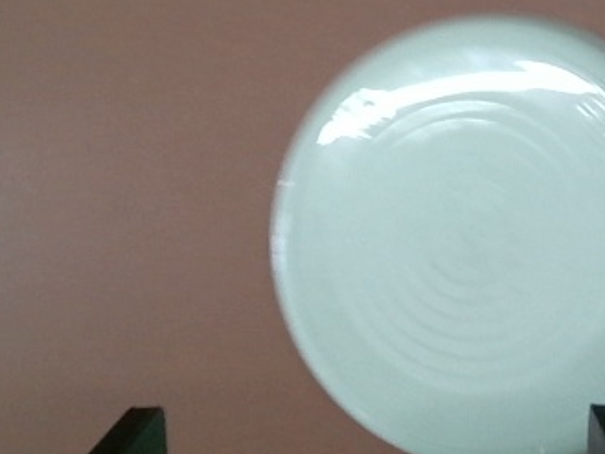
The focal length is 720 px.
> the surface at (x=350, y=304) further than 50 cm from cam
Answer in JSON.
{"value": false}
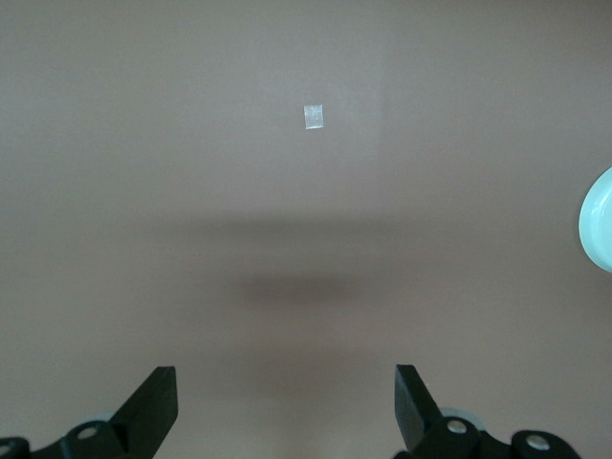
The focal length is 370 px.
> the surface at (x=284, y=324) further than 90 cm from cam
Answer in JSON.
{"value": false}
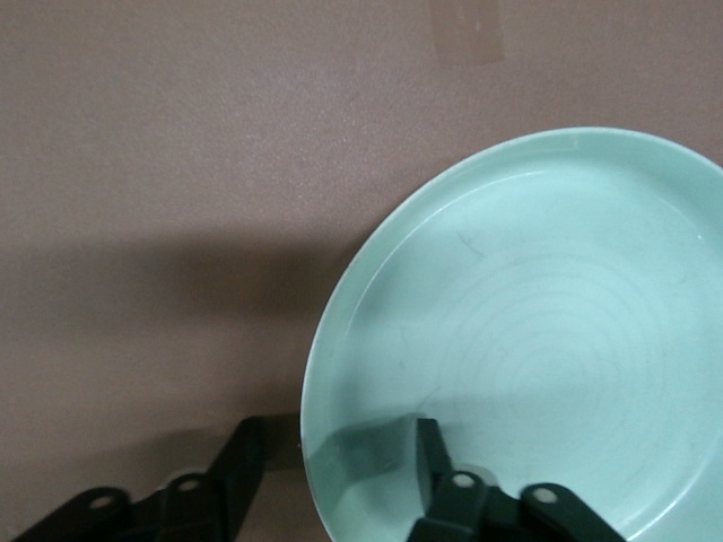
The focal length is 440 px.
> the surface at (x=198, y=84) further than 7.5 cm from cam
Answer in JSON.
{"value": true}
